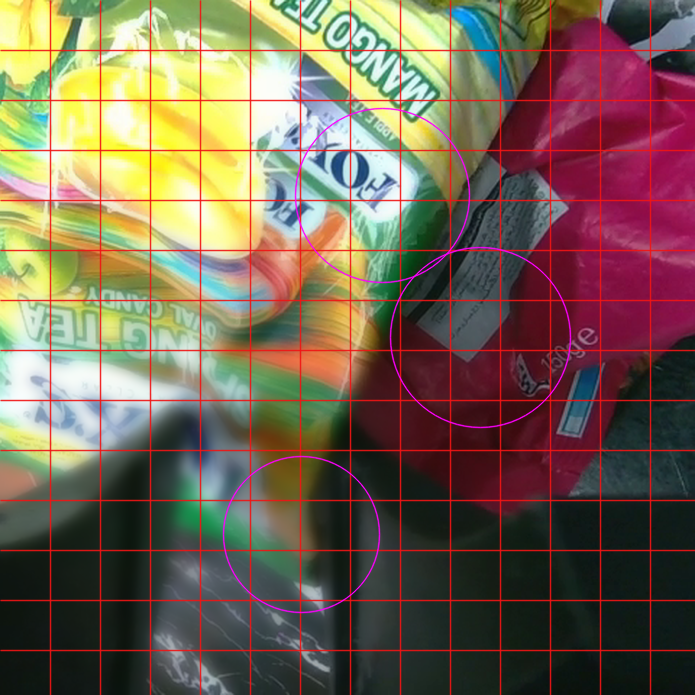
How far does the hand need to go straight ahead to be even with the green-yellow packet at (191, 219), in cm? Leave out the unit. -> 1.0
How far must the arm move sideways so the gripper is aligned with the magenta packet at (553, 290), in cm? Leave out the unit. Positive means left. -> -6.7
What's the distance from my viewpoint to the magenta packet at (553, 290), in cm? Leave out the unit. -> 12.2
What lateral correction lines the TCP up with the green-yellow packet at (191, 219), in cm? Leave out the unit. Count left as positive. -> 0.9
